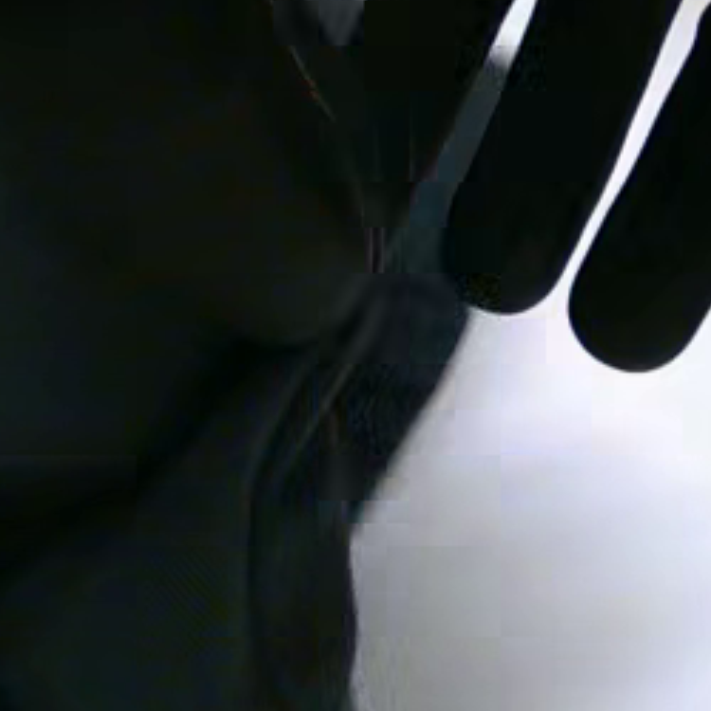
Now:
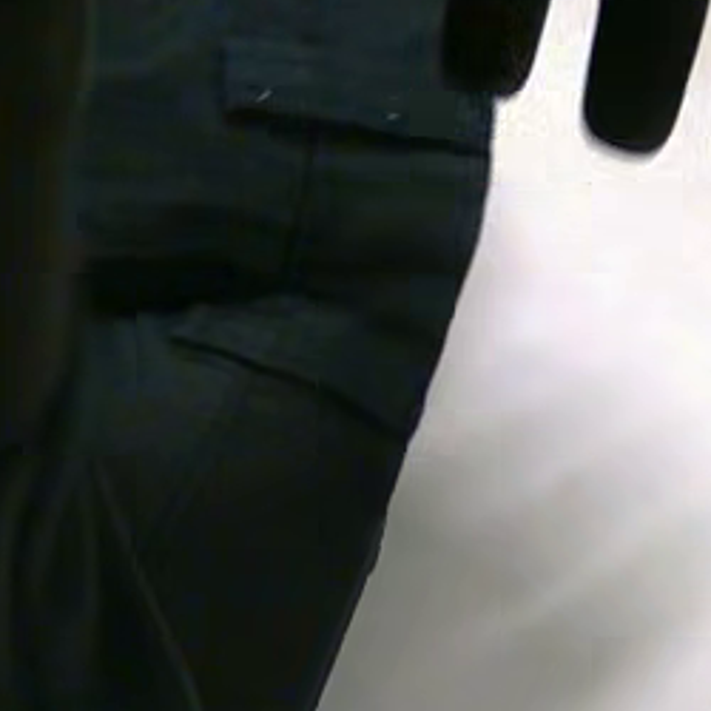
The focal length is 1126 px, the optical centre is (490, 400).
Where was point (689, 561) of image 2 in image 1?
[617, 702]
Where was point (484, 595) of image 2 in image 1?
[394, 695]
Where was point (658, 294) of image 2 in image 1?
[676, 420]
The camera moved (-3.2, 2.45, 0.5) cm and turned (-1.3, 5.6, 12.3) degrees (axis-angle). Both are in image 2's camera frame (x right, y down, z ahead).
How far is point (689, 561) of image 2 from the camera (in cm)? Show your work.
In image 1: (617, 702)
Lens distortion: small
With the camera's turn undone = (617, 702) rotated by (1.3, -5.6, -12.3) degrees = (565, 651)
Parallax in x = 565 - 689 = -124 px
Pixels from centre = 565 - 490 = 75 px
Depth = (focal length * move right - pixels from centre * move ahead) / parallax = (1126 * (-3.2) - 75 * 0.5) / (-124) = (-3603.2 - 37.5) / (-124) = -3640.7 / (-124) = 29.4 cm
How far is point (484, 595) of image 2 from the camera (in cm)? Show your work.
In image 1: (394, 695)
Lens distortion: small
With the camera's turn undone = (394, 695) rotated by (1.3, -5.6, -12.3) degrees = (347, 696)
Parallax in x = 347 - 484 = -137 px
Pixels from centre = 347 - 490 = -143 px
Depth = (focal length * move right - pixels from centre * move ahead) / parallax = (1126 * (-3.2) - (-143) * 0.5) / (-137) = (-3603.2 - (-71.5)) / (-137) = -3531.7 / (-137) = 25.8 cm
